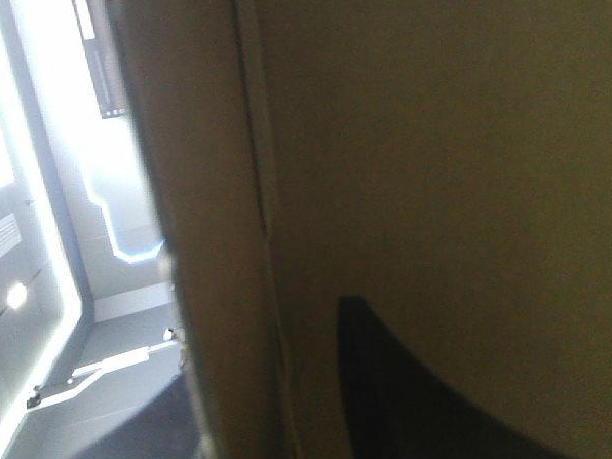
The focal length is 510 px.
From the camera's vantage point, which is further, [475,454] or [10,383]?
[10,383]

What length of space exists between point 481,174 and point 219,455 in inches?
4.26

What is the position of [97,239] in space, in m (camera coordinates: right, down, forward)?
(-1.584, 0.076, 3.849)

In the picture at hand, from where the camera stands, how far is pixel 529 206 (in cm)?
14.6

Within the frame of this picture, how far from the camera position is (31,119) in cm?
333.4

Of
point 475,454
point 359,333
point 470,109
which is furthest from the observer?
point 470,109

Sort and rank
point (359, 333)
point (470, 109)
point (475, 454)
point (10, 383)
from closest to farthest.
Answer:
1. point (475, 454)
2. point (359, 333)
3. point (470, 109)
4. point (10, 383)

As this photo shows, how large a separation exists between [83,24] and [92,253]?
1.653 meters

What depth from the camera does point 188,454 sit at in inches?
2.47

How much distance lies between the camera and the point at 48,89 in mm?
3404

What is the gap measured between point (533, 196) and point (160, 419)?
4.61 inches

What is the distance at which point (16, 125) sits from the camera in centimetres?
322.8

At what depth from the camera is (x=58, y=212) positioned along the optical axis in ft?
11.768

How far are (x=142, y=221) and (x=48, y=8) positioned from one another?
1578 millimetres

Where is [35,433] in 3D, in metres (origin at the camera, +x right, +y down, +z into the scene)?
(-1.585, 1.195, 3.044)

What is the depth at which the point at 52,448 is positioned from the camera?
302.7 cm

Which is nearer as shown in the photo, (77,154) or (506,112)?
(506,112)

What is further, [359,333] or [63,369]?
[63,369]

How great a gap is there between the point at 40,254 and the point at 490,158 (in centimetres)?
376.9

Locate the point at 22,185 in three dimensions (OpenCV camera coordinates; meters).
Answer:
(-1.862, -0.292, 3.315)

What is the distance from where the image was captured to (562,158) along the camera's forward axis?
5.61 inches

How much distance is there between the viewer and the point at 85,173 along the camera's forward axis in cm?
364.0
